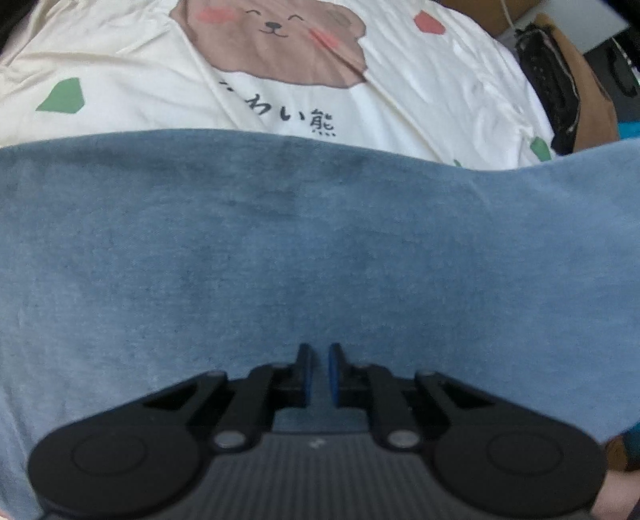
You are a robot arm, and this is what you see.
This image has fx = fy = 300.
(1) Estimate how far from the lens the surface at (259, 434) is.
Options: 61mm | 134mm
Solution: 61mm
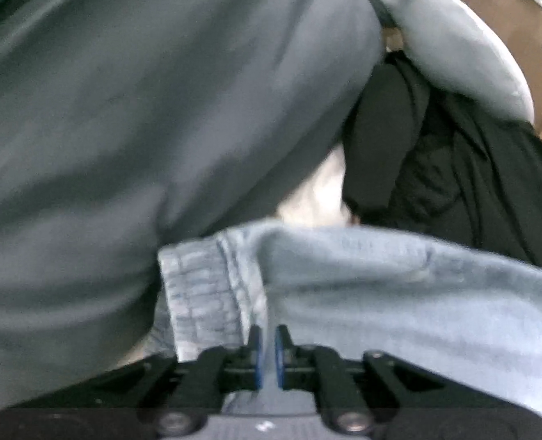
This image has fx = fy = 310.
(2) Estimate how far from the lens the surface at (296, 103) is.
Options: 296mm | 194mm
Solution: 194mm
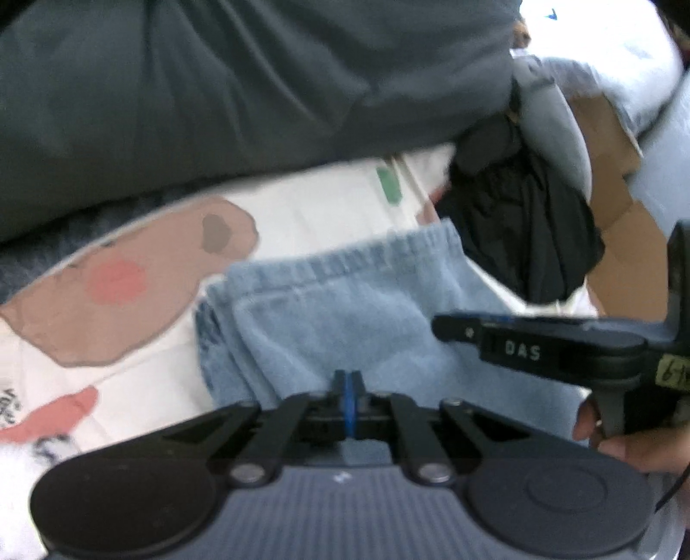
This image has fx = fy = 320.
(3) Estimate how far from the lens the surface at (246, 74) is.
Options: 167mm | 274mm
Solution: 167mm
